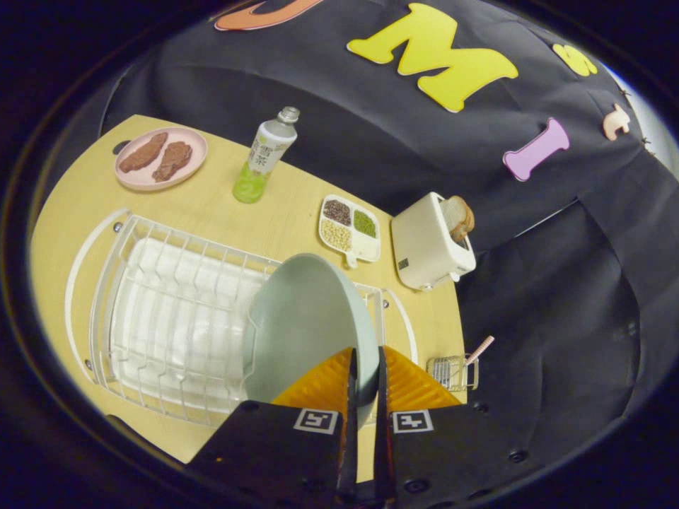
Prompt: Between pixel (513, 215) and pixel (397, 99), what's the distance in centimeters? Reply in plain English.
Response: Measured point to point, pixel (513, 215) and pixel (397, 99) are 68.8 centimeters apart.

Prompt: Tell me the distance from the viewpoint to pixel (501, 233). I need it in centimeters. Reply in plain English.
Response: Pixel (501, 233) lies at roughly 80.7 centimeters from the camera.

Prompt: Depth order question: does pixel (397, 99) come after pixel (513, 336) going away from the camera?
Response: no

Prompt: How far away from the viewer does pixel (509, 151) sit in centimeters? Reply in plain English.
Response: The scene depth at pixel (509, 151) is 49.6 centimeters.

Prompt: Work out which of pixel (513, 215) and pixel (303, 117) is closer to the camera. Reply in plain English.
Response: Looking at pixel (513, 215) and pixel (303, 117), what sits nearer the lens is pixel (303, 117).

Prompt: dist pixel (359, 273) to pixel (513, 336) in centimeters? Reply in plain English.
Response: The estimated distance from pixel (513, 336) to pixel (359, 273) is 70.4 centimeters.

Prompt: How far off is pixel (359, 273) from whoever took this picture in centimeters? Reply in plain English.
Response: Pixel (359, 273) sits 52.5 centimeters from the camera.

